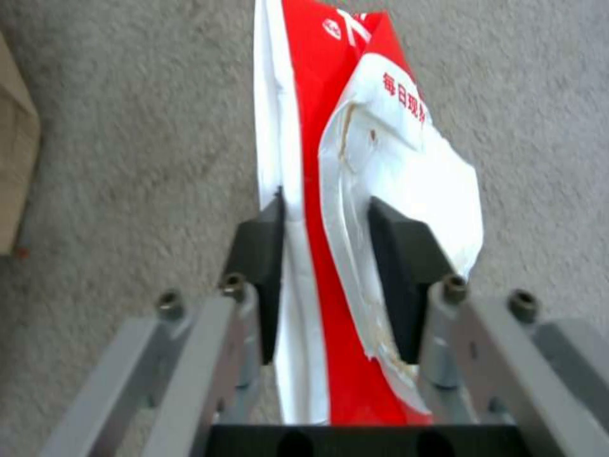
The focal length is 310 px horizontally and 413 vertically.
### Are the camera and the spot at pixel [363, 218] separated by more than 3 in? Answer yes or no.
Yes.

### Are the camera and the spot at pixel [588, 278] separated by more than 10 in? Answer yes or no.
No.

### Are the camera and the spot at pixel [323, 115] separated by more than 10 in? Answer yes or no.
No.

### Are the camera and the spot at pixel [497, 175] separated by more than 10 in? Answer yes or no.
No.

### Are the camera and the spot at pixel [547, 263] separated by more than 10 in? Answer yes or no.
No.

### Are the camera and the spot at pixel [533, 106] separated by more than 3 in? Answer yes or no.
Yes.

